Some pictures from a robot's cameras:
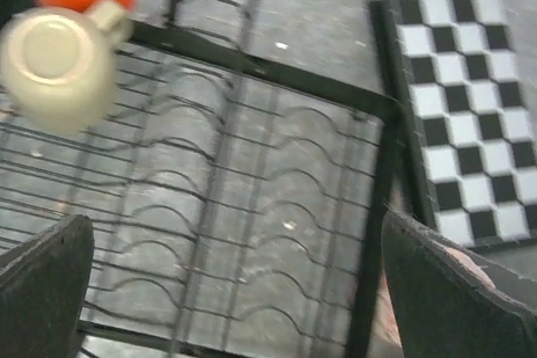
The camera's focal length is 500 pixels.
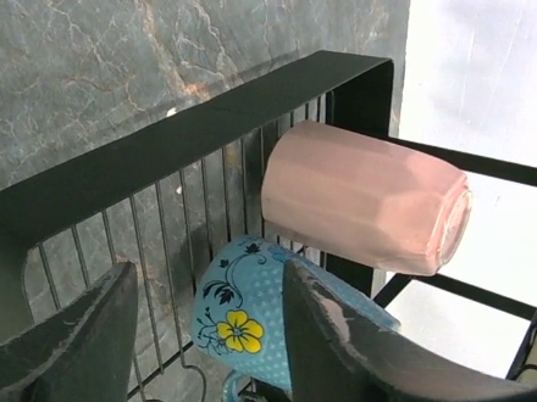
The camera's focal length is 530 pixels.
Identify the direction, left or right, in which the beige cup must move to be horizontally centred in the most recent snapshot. left
